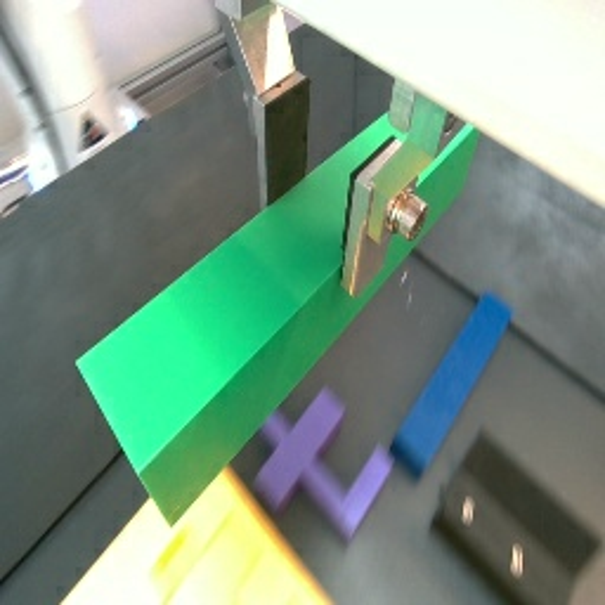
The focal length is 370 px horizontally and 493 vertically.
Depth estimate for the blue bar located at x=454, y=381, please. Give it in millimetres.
403 mm from the camera.
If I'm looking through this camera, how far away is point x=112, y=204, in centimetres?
The camera is 38.7 cm from point x=112, y=204.
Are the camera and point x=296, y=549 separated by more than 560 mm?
nope
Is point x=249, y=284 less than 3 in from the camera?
nope
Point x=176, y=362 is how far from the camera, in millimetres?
Depth: 131 mm.
